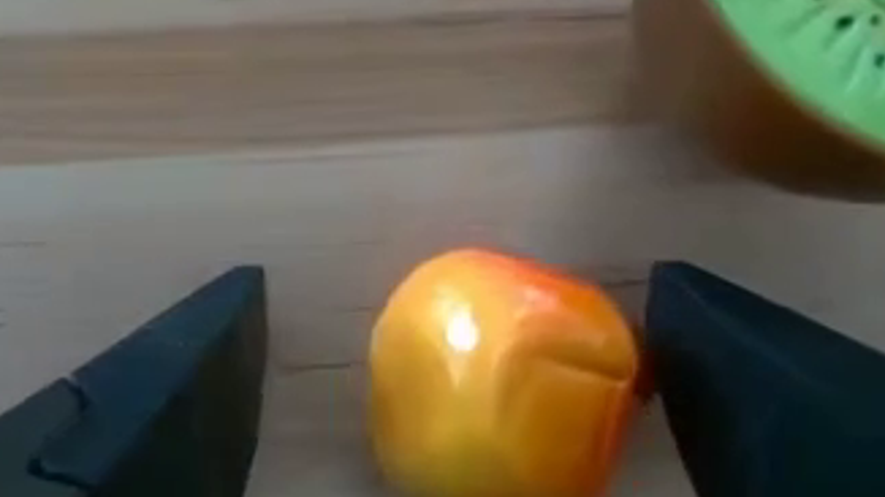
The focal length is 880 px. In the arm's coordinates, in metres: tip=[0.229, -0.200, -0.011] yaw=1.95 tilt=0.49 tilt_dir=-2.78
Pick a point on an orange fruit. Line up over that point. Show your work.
Orange fruit: at (500, 395)
Where the gripper would land: (473, 292)
Offset right in the image ≈ 0.000 m
Offset up in the image ≈ -0.010 m
Image right, in the arm's axes = (cos(yaw), sin(yaw)) = (cos(1.95), sin(1.95)) = (-0.370, 0.929)
Image up, in the arm's axes = (-sin(yaw), cos(yaw)) = (-0.929, -0.370)
Move = offset right × image right + offset up × image up = 0.000 × (-0.370, 0.929) + (-0.010) × (-0.929, -0.370) = (0.009, 0.004) m
Goal = tip + move = (0.229, -0.200) + (0.009, 0.004) = (0.238, -0.196) m
Distance to move = √(0.009² + 0.004²) = 0.010 m
Lined up before the move (within 0.02 m)? 0.010 < 0.02, so yes
